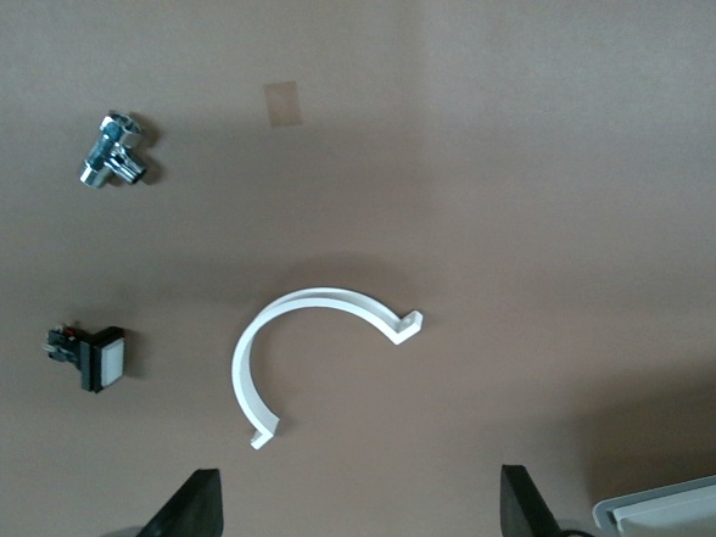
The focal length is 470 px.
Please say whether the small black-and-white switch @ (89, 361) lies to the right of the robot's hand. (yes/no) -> No.
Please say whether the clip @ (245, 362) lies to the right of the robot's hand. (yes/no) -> No.
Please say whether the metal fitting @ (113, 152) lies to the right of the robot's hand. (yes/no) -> No.
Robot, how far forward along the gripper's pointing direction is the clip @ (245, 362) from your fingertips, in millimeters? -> 249
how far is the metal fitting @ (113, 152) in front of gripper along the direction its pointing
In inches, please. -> 7.5
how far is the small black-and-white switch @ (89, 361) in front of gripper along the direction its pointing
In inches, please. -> 9.0
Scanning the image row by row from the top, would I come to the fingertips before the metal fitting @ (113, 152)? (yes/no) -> No.
